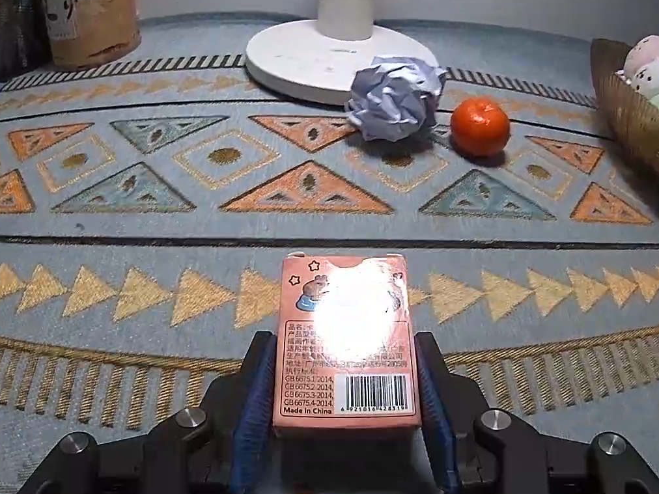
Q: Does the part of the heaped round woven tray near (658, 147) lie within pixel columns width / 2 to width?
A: Yes
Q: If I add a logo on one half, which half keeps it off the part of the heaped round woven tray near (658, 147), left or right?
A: Left
